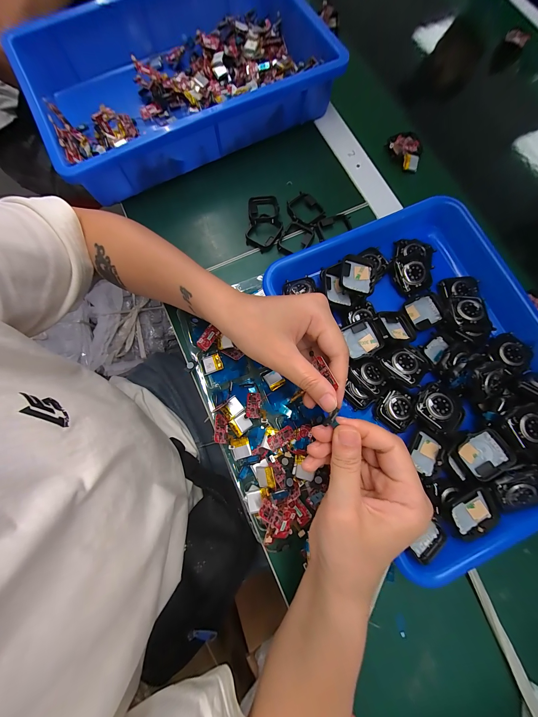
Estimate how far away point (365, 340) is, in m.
0.25
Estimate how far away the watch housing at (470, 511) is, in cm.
22.1
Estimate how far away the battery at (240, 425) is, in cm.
25.8
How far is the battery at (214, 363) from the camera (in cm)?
27.6
